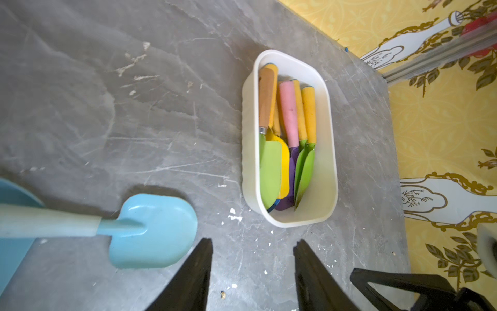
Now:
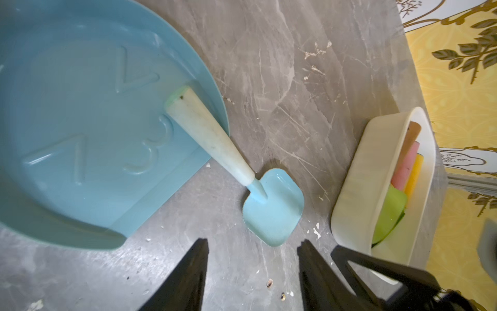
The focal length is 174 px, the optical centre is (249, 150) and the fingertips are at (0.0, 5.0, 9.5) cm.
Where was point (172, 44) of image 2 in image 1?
out of view
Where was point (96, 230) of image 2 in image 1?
out of view
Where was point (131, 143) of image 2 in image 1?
out of view
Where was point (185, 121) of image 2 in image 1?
out of view
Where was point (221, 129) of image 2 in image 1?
[16, 208]
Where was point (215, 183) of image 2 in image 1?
[64, 251]
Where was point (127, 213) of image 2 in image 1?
out of view
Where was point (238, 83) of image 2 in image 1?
[37, 147]
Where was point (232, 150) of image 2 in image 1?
[40, 218]
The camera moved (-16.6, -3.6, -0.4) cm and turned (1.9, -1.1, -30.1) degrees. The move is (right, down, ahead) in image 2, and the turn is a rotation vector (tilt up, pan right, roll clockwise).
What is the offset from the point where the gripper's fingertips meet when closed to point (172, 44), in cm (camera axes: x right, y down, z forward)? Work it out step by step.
Match in image 1: out of view, so can't triangulate
Estimated depth ≈ 13.7 cm
Right of the camera ≈ -6.1 cm
Down from the camera ≈ -7.8 cm
Offset = (right, down, depth) − fingertips = (-6.1, -7.8, 13.7) − (0.0, 5.0, 9.5) = (-6.1, -12.8, 4.2) cm
Between the fingers? no
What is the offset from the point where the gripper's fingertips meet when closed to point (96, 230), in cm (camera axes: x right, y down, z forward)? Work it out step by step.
Match in image 1: out of view, so can't triangulate
Estimated depth ≈ 12.2 cm
Right of the camera ≈ -10.8 cm
Down from the camera ≈ 5.2 cm
Offset = (right, down, depth) − fingertips = (-10.8, 5.2, 12.2) − (0.0, 5.0, 9.5) = (-10.8, 0.2, 2.7) cm
Between the fingers? no
